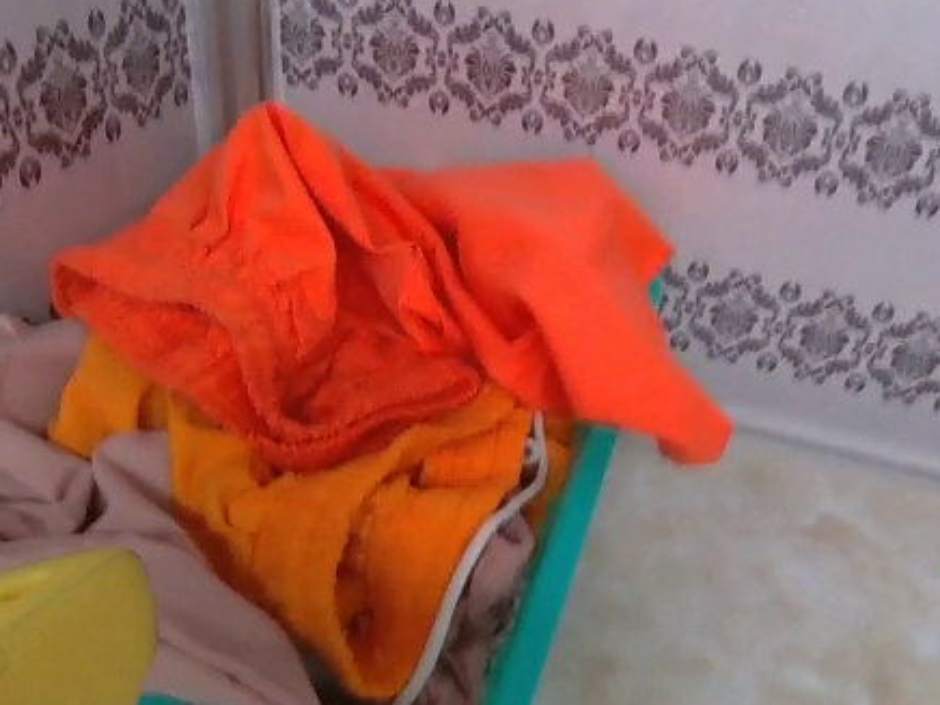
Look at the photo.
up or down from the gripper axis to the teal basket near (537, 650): down
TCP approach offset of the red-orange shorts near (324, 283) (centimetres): 28.8
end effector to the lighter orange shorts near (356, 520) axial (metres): 0.182
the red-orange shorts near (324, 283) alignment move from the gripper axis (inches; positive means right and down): [-4.6, 3.9]
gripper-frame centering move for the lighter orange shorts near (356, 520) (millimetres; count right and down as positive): [-83, 149]
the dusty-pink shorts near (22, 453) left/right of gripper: left
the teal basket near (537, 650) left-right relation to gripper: left
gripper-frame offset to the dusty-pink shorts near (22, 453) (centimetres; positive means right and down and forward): [-22.2, 13.6, 20.4]
